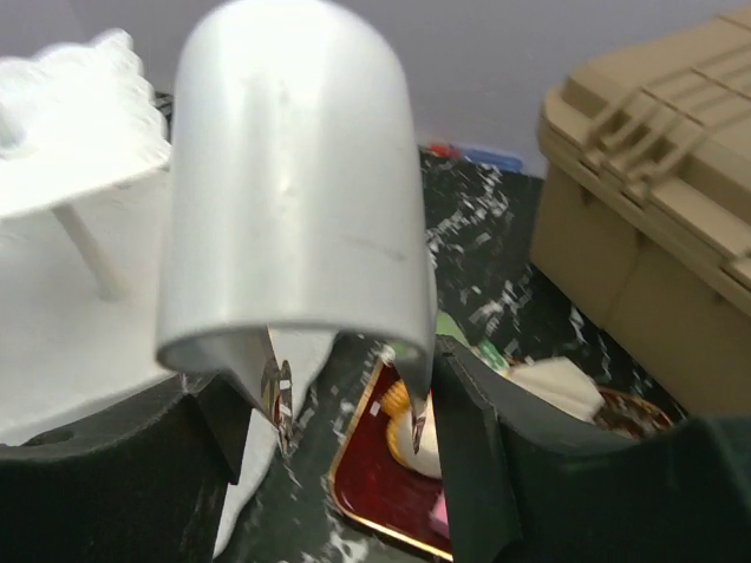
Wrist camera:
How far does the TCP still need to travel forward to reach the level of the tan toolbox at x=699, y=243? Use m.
0.130
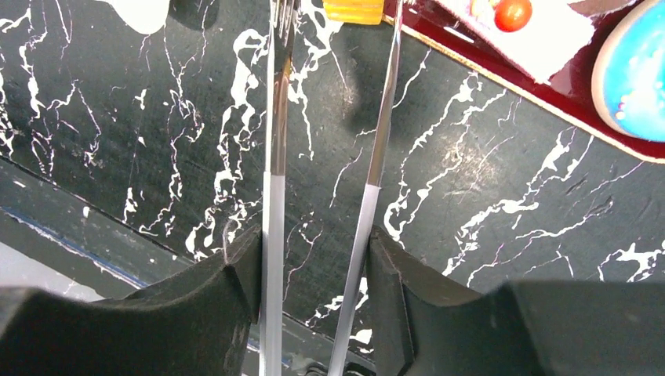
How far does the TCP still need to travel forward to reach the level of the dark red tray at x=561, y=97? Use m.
0.067
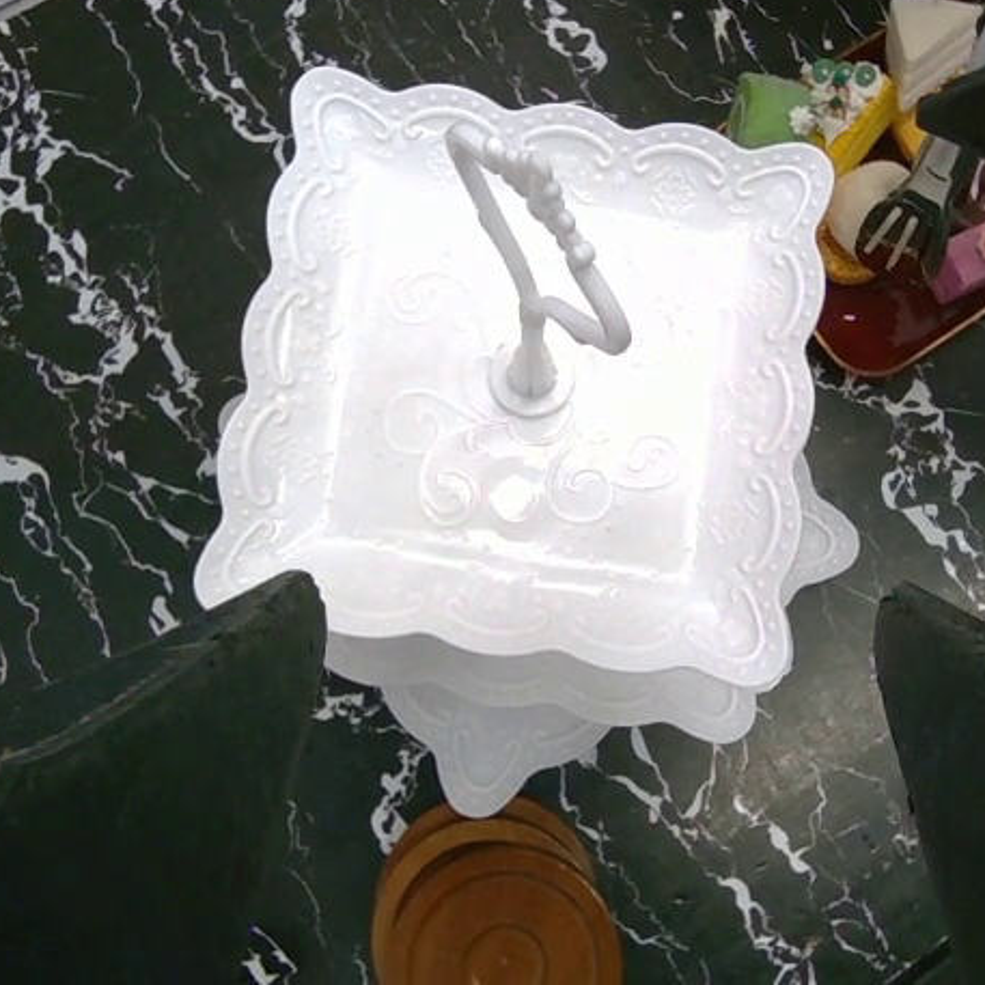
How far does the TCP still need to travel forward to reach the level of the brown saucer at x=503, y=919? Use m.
0.037
